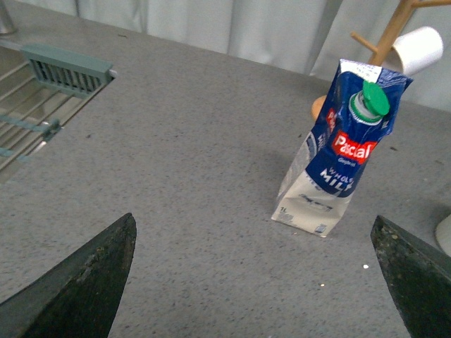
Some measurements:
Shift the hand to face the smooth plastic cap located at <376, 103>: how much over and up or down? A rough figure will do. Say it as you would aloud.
right twelve centimetres, up zero centimetres
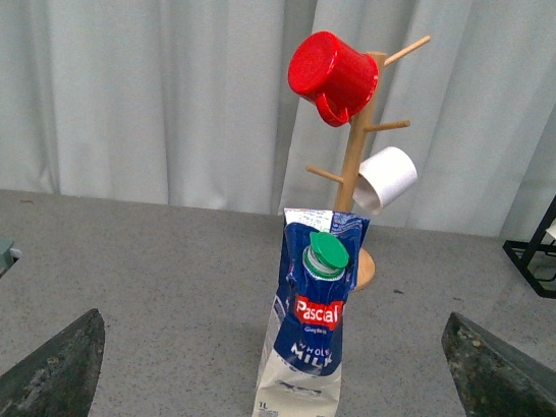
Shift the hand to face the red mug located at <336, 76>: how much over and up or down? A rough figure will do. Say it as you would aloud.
right nine centimetres, up two centimetres
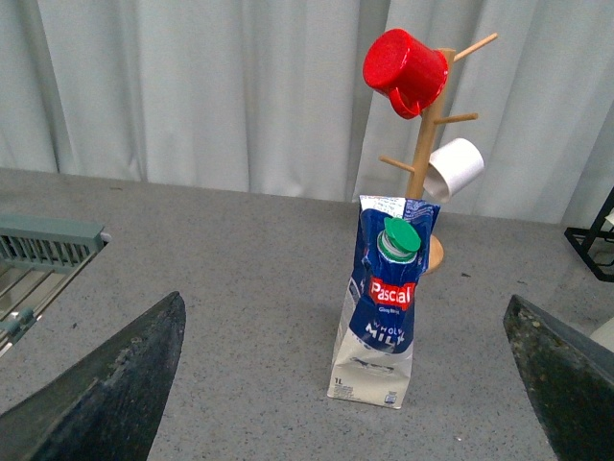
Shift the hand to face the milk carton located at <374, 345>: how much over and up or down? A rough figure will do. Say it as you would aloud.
right four centimetres, down sixteen centimetres
